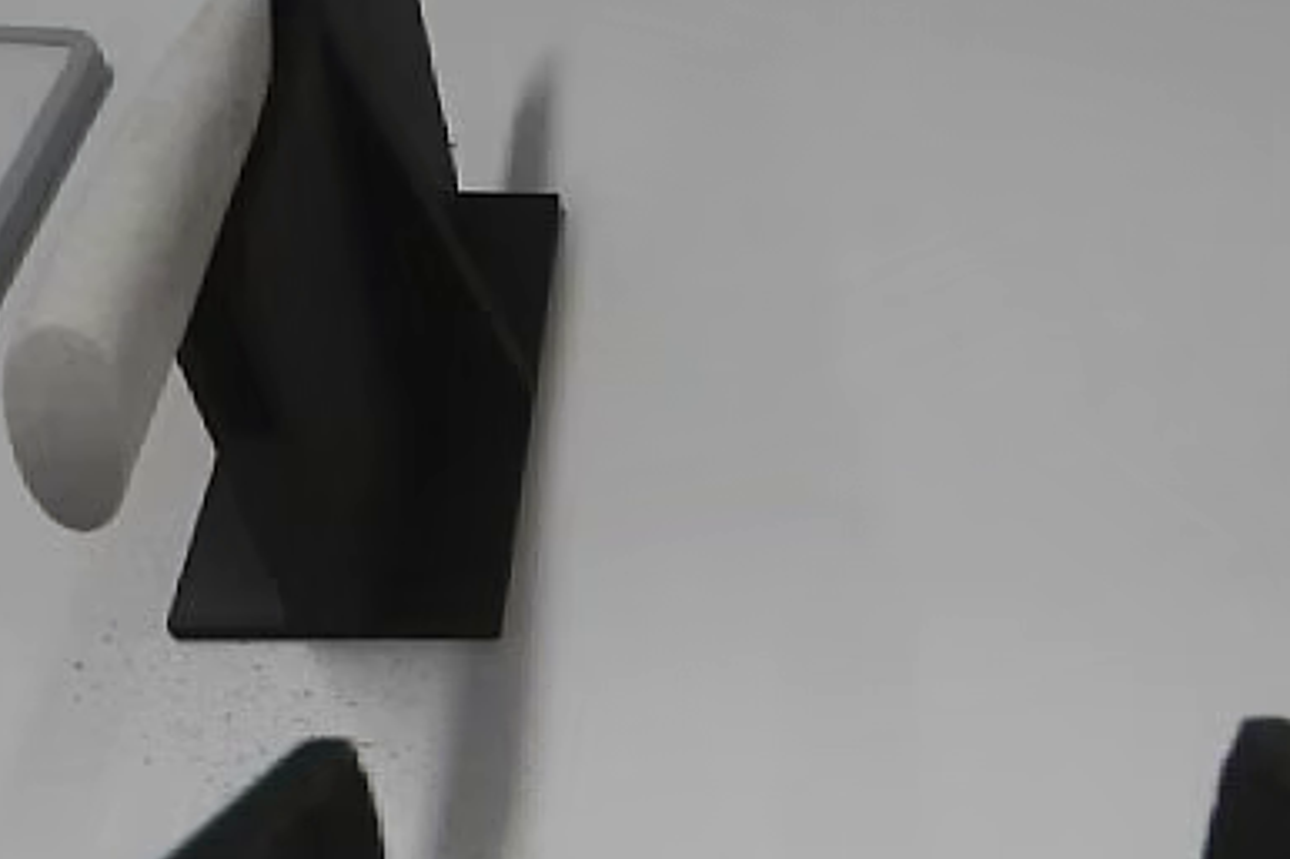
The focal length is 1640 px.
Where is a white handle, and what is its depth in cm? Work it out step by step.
Position in the image: (95, 345)
Edge pixels: (78, 213), (206, 261)
Apparent size = √((206 − 78)² + (261 − 213)²) = 137 px
Physical size ≈ 2.2 cm
Distance = focal length × physical size ÷ apparent size = 1640 × 2.2 ÷ 137 = 26.3 cm
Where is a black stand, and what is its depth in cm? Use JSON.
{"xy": [362, 345], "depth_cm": 37.5}
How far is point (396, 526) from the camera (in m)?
0.403
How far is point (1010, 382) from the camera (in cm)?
44.6
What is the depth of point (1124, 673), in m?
0.389
